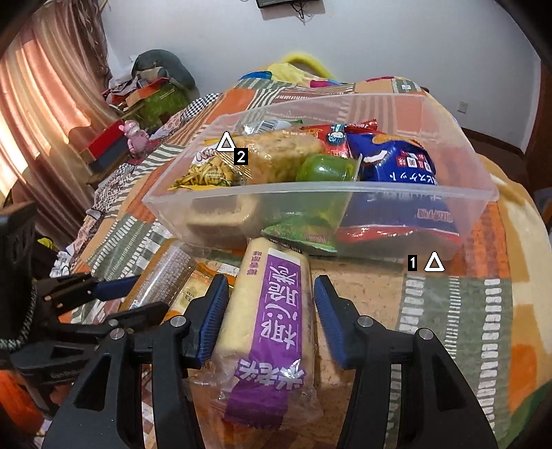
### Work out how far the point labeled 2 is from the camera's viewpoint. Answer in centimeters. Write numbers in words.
Nineteen centimetres

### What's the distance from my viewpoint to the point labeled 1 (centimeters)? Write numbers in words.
Twelve centimetres

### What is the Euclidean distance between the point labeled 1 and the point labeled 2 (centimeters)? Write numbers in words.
Twenty-one centimetres

